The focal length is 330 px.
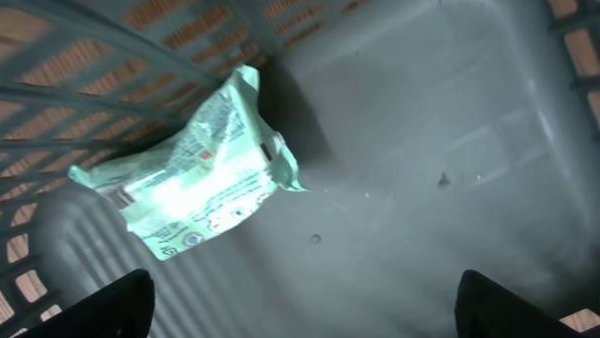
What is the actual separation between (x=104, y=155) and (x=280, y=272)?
0.453 ft

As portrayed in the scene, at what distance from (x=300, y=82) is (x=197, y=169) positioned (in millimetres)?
87

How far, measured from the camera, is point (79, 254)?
0.238 m

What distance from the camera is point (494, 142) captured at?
0.212m

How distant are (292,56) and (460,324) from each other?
171 millimetres

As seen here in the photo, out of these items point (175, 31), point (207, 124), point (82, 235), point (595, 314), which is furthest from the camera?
point (82, 235)

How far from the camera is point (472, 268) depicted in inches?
8.89

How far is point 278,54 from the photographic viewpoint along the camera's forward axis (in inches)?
7.71

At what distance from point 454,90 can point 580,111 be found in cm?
7.3

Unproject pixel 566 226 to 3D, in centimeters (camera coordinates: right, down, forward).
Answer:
(17.8, 3.8, 21.5)

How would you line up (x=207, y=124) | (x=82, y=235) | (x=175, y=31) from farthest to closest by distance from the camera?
(x=82, y=235) > (x=207, y=124) > (x=175, y=31)

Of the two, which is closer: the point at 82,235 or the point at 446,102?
the point at 446,102

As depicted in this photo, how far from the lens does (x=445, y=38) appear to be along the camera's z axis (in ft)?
0.670

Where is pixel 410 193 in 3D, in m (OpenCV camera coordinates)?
(0.075, 0.016, 0.221)

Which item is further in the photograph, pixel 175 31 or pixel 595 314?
pixel 595 314

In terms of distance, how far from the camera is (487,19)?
20.0 centimetres

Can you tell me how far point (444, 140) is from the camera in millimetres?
214

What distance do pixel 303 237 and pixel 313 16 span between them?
14.1 cm

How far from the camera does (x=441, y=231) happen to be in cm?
22.3

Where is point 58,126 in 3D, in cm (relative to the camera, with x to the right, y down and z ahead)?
(-10.2, -1.8, 13.7)

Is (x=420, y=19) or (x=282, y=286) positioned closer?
(x=420, y=19)

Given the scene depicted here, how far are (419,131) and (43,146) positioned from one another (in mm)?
207

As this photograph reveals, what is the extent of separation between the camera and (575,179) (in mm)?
208
